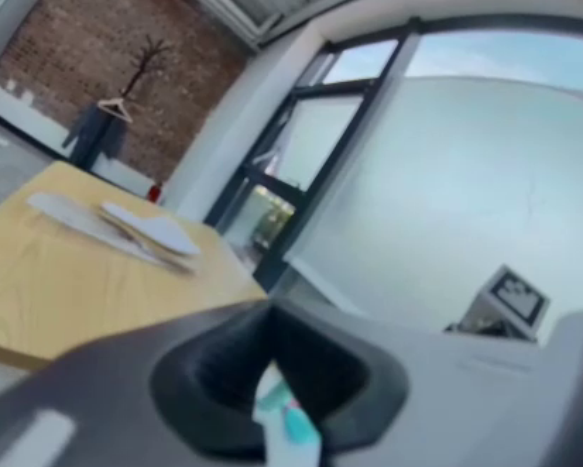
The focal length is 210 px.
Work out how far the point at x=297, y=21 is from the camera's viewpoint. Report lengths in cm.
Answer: Approximately 157.2 centimeters.
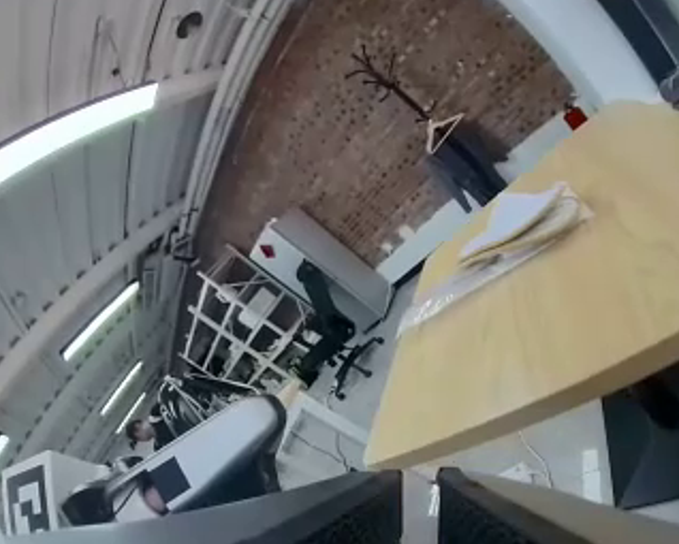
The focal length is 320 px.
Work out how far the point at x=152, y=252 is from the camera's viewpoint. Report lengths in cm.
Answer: Approximately 445.6 centimeters.
